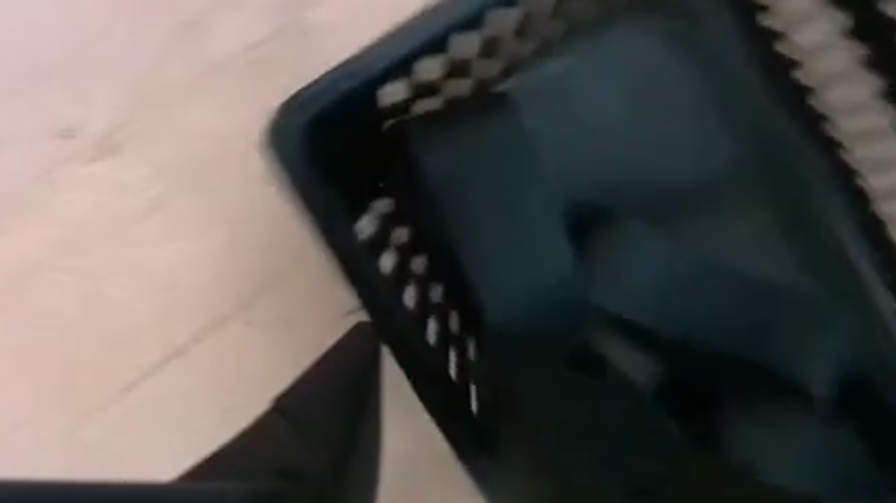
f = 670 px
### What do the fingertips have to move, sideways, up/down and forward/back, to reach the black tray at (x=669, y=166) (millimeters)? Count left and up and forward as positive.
[-53, 21, 39]

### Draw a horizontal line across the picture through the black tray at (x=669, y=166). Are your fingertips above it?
no

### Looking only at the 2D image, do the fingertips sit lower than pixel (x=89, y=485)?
no

